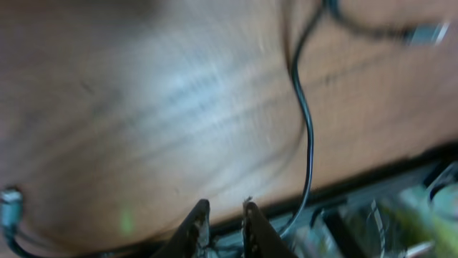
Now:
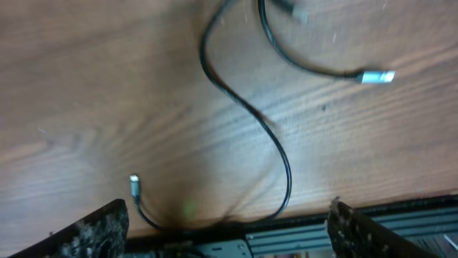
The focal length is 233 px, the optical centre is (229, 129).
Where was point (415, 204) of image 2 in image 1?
[381, 172]
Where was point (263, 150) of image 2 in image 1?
[242, 144]
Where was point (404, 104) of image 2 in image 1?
[412, 70]
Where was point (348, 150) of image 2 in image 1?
[340, 130]
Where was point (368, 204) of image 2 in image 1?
[341, 180]
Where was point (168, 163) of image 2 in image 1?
[88, 184]
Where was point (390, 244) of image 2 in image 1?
on the gripper
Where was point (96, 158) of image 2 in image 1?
out of view
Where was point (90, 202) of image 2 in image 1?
out of view
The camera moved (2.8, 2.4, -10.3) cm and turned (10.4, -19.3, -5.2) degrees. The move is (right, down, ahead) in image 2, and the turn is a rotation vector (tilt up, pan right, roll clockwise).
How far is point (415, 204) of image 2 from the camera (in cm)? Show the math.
Match in image 1: (381, 172)
Lens distortion: small
With the camera's turn undone = (381, 172) rotated by (-10.4, 19.3, 5.2) degrees = (542, 270)
Disparity in x = 542 - 415 = 127 px
Pixels from centre = 542 - 229 = 313 px
Depth = (focal length · move right - pixels from centre · move ahead) / disparity = (233 · 2.8 - 313 · (-10.3)) / 127 = (652.4 - (-3223.9)) / 127 = 3876.3 / 127 = 30.5 cm
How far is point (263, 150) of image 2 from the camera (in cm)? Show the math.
Match in image 1: (242, 144)
Lens distortion: small
With the camera's turn undone = (242, 144) rotated by (-10.4, 19.3, 5.2) degrees = (324, 196)
Disparity in x = 324 - 263 = 61 px
Pixels from centre = 324 - 229 = 95 px
Depth = (focal length · move right - pixels from centre · move ahead) / disparity = (233 · 2.8 - 95 · (-10.3)) / 61 = (652.4 - (-978.5)) / 61 = 1630.9 / 61 = 26.7 cm
